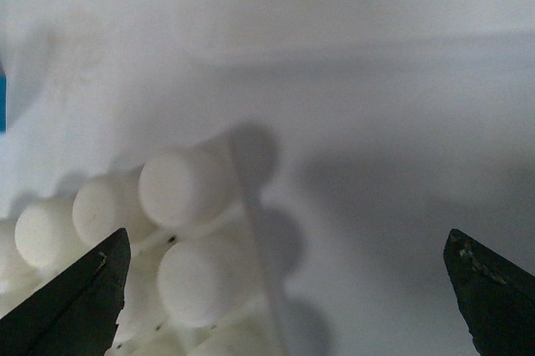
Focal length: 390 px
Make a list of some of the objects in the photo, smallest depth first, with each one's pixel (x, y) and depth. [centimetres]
1. white cap vial: [200, 281]; 11.2 cm
2. white cap vial: [179, 186]; 13.2 cm
3. white cap vial: [104, 205]; 13.6 cm
4. white cap vial: [46, 236]; 14.5 cm

